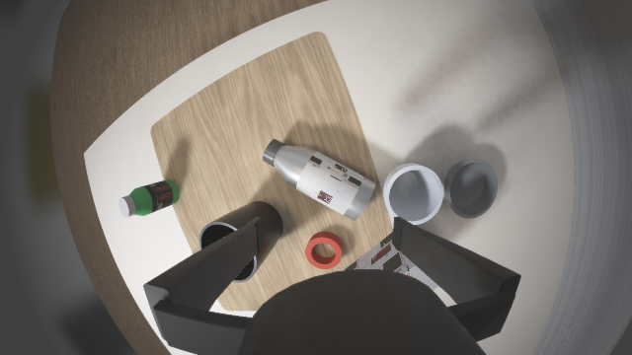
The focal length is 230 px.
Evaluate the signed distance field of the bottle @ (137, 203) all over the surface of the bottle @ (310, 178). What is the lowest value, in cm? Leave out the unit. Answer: 18.7
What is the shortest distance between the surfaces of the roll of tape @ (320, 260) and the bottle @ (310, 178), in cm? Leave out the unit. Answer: 4.0
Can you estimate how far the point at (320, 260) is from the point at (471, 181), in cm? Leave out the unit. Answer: 22.3
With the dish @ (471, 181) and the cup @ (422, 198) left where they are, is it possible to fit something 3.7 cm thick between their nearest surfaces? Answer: no
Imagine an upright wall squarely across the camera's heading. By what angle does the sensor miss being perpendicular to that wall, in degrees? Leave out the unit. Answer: 16
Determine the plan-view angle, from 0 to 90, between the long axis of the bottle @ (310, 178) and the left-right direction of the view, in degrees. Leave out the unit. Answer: 27
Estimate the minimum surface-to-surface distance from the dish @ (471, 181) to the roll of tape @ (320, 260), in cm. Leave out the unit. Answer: 14.3
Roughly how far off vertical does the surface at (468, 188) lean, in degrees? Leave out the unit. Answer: 90
